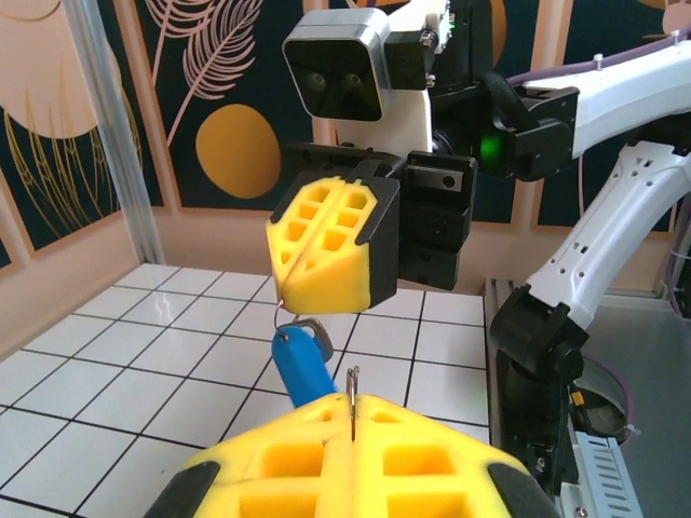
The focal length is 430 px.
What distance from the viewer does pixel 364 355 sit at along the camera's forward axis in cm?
61.5

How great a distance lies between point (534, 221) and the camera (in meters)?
0.73

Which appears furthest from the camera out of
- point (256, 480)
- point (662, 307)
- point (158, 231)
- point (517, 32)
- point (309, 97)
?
point (158, 231)

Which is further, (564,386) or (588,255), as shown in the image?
(564,386)

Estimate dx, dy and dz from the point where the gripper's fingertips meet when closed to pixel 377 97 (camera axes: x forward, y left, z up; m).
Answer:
(0.094, -0.014, 0.106)

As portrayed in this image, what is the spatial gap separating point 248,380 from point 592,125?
0.49 m

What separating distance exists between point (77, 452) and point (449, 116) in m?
0.53

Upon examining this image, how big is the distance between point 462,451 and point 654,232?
78.4cm

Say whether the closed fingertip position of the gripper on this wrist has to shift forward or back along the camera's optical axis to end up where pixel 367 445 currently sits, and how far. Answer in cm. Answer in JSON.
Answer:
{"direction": "back", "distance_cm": 2.5}

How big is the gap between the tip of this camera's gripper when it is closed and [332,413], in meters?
0.01

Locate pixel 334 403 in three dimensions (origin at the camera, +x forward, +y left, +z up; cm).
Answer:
(8.5, 0.2, -2.8)

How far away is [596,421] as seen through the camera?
49.1 cm

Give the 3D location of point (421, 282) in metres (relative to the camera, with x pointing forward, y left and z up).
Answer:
(0.233, -0.043, -0.011)

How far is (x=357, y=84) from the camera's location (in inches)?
7.33

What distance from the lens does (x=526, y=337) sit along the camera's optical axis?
0.43 metres

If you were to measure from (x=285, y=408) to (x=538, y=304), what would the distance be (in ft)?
1.05

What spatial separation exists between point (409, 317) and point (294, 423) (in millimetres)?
634

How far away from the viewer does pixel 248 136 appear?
2.616 ft

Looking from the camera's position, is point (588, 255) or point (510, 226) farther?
point (510, 226)

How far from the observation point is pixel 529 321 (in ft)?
1.43

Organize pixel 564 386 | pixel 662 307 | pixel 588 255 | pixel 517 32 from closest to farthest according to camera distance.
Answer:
pixel 588 255
pixel 564 386
pixel 517 32
pixel 662 307

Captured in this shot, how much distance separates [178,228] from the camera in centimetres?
93.1

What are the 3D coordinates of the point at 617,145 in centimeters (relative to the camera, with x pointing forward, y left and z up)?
(64.5, -41.7, 17.7)

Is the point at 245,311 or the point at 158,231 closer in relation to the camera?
the point at 245,311

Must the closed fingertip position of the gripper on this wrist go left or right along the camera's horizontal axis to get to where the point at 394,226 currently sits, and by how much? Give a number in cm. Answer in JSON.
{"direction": "right", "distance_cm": 2.2}

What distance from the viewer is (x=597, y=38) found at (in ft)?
1.94
